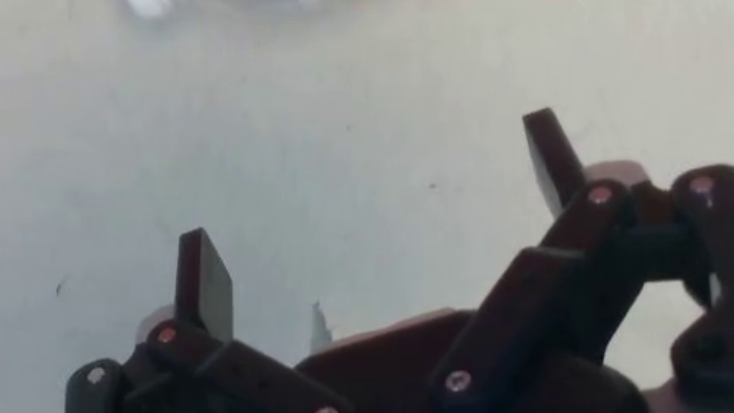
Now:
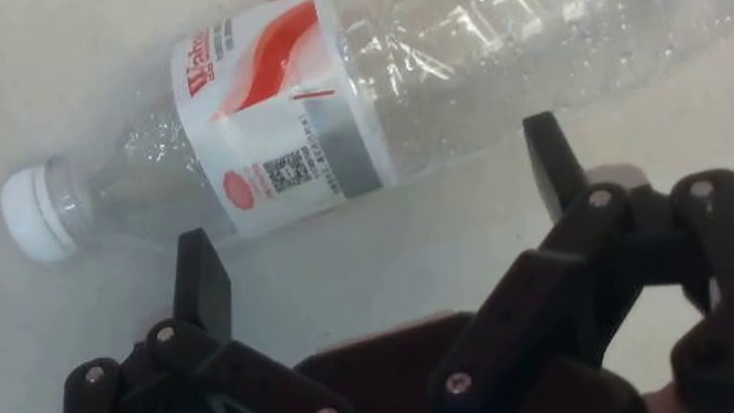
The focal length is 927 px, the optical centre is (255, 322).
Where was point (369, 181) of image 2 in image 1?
out of view
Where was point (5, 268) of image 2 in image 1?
[103, 40]
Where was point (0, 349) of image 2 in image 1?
[90, 114]
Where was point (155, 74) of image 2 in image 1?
out of view
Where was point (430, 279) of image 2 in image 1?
[437, 83]
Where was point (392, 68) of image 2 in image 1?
out of view
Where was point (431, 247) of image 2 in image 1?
[441, 53]
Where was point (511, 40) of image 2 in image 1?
out of view
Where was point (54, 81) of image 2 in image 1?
out of view
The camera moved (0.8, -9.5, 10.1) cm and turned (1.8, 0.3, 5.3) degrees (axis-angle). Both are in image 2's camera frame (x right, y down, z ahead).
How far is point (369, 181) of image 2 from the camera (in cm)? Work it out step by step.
In image 1: out of view, so can't triangulate
Estimated depth ≈ 27.2 cm
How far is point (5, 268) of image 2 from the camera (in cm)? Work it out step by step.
In image 1: (103, 40)
Lens distortion: small
Without the rotation = (103, 40) rotated by (-1.8, -0.3, -5.3) degrees = (75, 87)
Shift in y = 87 - 268 = -181 px
Pixels from centre = 87 - 322 = -235 px
Depth = (focal length * move down - pixels from centre * move ahead) / shift = (927 * (-9.5) - (-235) * 10.1) / (-181) = (-8806.5 - (-2373.5)) / (-181) = -6433 / (-181) = 35.5 cm
